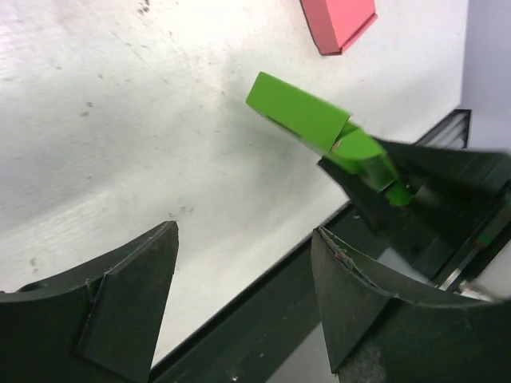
**What's the z-distance of the pink box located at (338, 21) from the camera?
A. 300 mm
B. 448 mm
C. 201 mm
D. 669 mm**
A

**The gripper must shift which way to line up with the pink box, left or right?
A. left
B. right**
B

